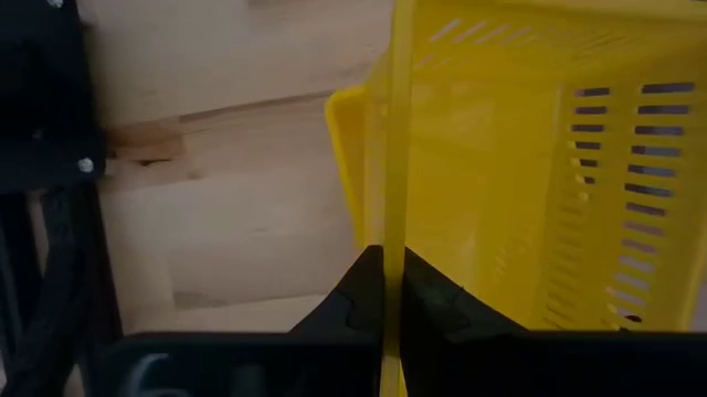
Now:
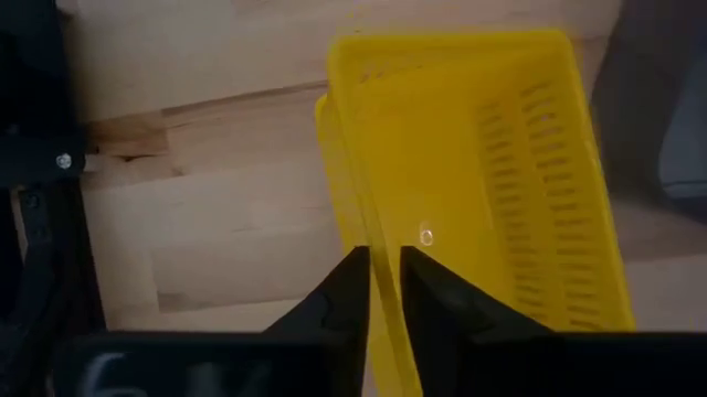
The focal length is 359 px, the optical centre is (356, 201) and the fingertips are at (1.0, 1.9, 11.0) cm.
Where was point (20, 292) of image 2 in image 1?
[42, 291]
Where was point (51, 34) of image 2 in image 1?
[72, 43]
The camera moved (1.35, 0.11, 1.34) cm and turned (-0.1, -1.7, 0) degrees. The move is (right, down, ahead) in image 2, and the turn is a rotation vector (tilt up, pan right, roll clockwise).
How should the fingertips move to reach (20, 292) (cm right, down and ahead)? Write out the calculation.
Match in image 1: (42, 291)
Lens distortion: small
With the camera's turn undone = (42, 291) rotated by (0.1, 1.7, 0) degrees = (60, 288)
Parallax in x = 60 - 20 = 40 px
Pixels from centre = 60 - 356 = -296 px
Depth = (focal length * move right - pixels from centre * move ahead) / parallax = (359 * 1.35 - (-296) * 1.34) / 40 = (484.65 - (-396.64)) / 40 = 881.29 / 40 = 22.0 cm
Right of the camera ≈ -20.9 cm
Down from the camera ≈ 5.7 cm
Offset = (right, down, depth) - fingertips = (-20.9, 5.7, 22.0) - (1.0, 1.9, 11.0) = (-21.9, 3.8, 11.0) cm
Between the fingers? no
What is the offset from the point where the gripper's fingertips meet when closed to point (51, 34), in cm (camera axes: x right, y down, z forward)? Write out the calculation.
Match in image 1: (72, 43)
Lens distortion: small
With the camera's turn undone = (72, 43) rotated by (0.1, 1.7, 0) degrees = (89, 46)
Parallax in x = 89 - 51 = 38 px
Pixels from centre = 89 - 356 = -267 px
Depth = (focal length * move right - pixels from centre * move ahead) / parallax = (359 * 1.35 - (-267) * 1.34) / 38 = (484.65 - (-357.78)) / 38 = 842.43 / 38 = 22.2 cm
Right of the camera ≈ -19.1 cm
Down from the camera ≈ -10.5 cm
Offset = (right, down, depth) - fingertips = (-19.1, -10.5, 22.2) - (1.0, 1.9, 11.0) = (-20.1, -12.4, 11.2) cm
Between the fingers? no
